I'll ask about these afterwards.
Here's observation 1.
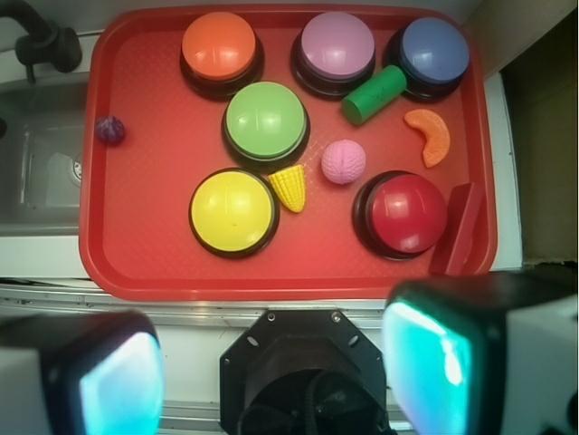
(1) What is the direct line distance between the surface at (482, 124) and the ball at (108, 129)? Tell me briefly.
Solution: I'd say 37cm.
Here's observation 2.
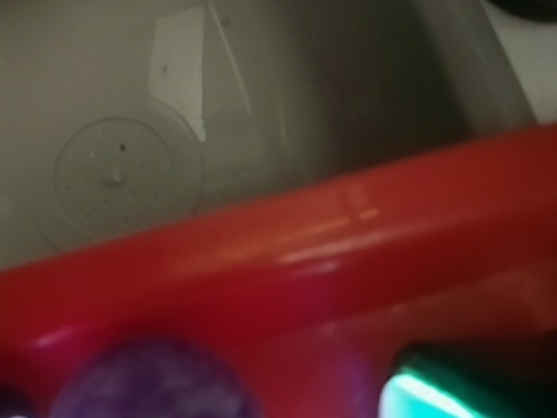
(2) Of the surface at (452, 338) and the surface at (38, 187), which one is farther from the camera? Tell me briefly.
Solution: That would be the surface at (38, 187).
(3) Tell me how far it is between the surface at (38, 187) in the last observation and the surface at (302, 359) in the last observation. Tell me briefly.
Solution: About 11cm, straight-line.
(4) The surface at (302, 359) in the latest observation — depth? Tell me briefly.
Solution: The depth is 6cm.
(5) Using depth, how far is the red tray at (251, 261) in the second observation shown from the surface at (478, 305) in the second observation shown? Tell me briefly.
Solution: approx 4cm
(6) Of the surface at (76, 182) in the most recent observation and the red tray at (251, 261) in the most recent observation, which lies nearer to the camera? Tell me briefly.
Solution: The red tray at (251, 261) in the most recent observation is nearer the lens.
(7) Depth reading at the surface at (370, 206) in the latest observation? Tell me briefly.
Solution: Roughly 6cm from the viewpoint.
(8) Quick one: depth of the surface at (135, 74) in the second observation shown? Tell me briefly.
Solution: Approximately 15cm.
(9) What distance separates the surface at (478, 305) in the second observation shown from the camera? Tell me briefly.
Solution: Estimated at 7cm.
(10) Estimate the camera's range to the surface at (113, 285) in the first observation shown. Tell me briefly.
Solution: The depth is 28cm.
